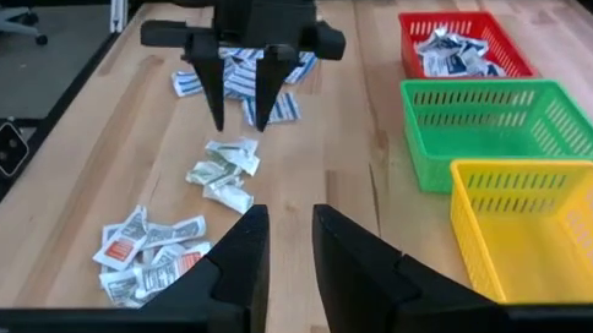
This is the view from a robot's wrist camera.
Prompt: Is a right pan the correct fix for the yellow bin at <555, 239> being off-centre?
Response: yes

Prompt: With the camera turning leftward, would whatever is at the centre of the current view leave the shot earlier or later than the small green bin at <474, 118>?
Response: later

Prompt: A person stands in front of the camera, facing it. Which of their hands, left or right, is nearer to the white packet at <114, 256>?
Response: right

